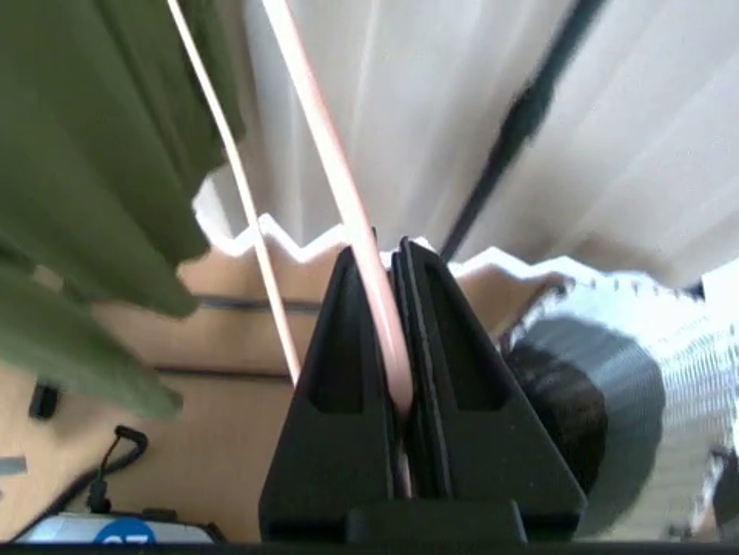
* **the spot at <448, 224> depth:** 114.2 centimeters.
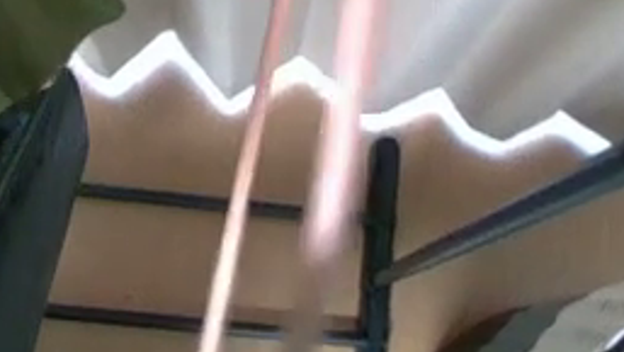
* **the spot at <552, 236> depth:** 110.9 centimeters.
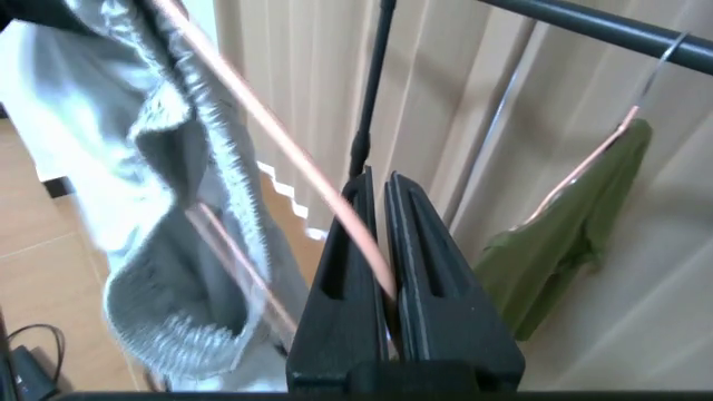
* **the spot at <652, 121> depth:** 46.3 centimeters.
